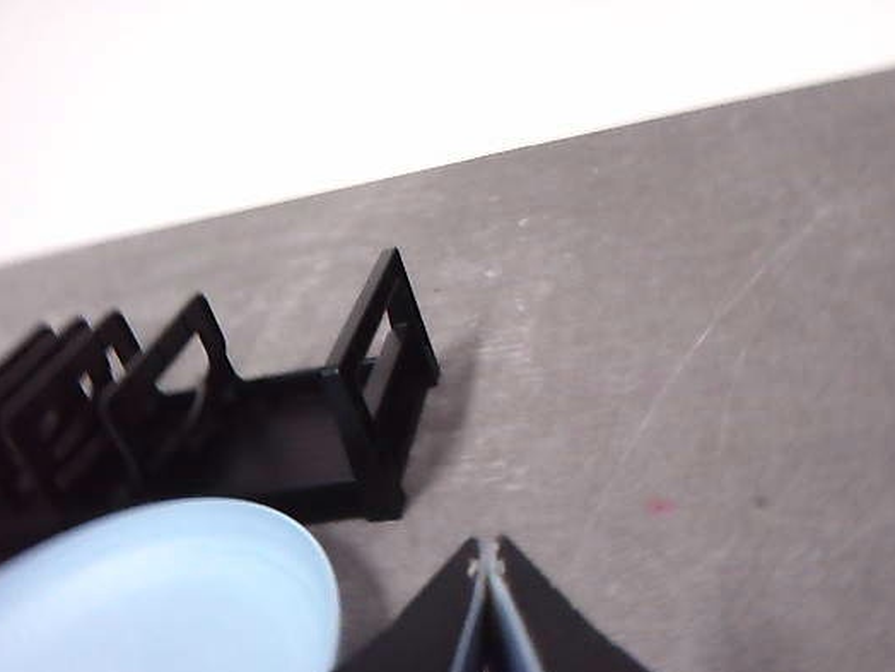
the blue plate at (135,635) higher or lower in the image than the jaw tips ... lower
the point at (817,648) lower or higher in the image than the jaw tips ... lower
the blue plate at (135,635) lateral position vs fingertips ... left by 146 mm
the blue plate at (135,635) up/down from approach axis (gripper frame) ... down by 132 mm
